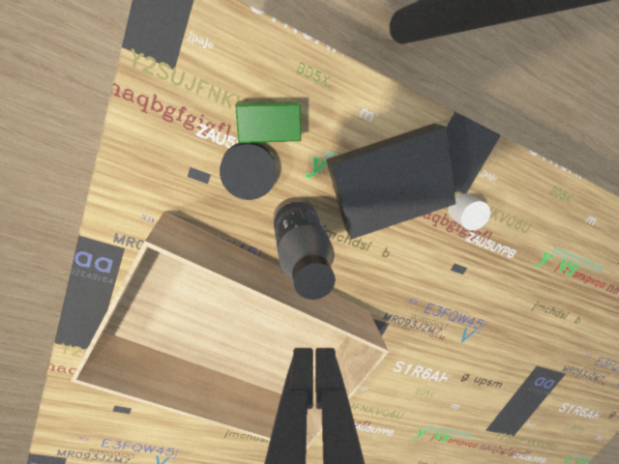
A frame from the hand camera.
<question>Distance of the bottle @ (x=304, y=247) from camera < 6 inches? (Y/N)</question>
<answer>N.</answer>
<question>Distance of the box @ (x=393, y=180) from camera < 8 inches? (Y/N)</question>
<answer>N.</answer>
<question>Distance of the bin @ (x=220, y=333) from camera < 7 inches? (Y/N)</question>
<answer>N.</answer>
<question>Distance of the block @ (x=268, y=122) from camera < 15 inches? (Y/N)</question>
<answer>Y.</answer>
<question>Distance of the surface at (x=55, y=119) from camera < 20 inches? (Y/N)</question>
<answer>N.</answer>
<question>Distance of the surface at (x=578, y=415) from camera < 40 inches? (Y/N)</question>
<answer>Y.</answer>
